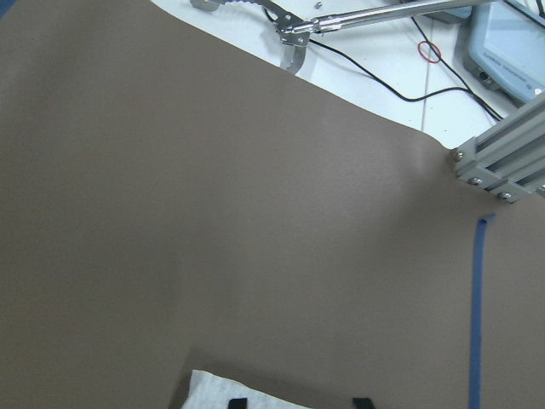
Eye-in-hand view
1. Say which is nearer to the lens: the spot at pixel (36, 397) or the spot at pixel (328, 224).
spot at pixel (36, 397)
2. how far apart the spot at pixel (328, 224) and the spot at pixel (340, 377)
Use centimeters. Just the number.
10
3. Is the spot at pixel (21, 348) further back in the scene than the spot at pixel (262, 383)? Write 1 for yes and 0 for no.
0
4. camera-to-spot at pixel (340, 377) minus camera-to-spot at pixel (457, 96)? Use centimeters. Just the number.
-33
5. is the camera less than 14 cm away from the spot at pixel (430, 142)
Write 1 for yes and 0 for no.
0
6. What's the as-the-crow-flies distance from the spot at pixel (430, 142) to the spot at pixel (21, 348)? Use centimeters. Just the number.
33
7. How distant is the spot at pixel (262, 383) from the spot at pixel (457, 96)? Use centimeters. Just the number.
51
